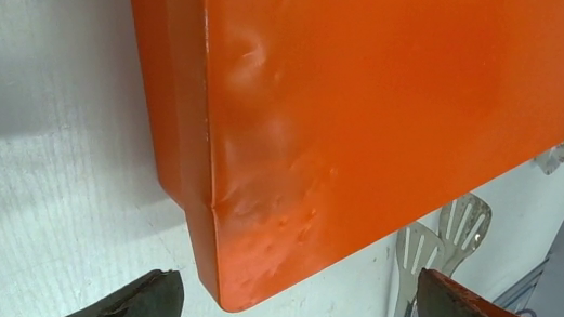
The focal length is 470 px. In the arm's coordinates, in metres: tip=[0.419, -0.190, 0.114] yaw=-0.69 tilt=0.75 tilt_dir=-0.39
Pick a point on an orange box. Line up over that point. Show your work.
Orange box: at (366, 77)
Where the gripper would land: (247, 235)
Offset right in the picture ~ 0.048 m
Offset up in the picture ~ 0.046 m
Picture right, in the arm's axes = (cos(yaw), sin(yaw)) = (cos(-0.69), sin(-0.69)) = (0.771, -0.637)
Picture up, in the arm's axes = (-sin(yaw), cos(yaw)) = (0.637, 0.771)
Move = offset right * picture right + offset up * picture up = 0.048 * (0.771, -0.637) + 0.046 * (0.637, 0.771) = (0.066, 0.005) m
Goal = tip + move = (0.419, -0.190) + (0.066, 0.005) = (0.485, -0.185) m
Distance to move = sqrt(0.066**2 + 0.005**2) = 0.066 m
Lined up before moving (within 0.02 m)? 0.066 >= 0.02, so no
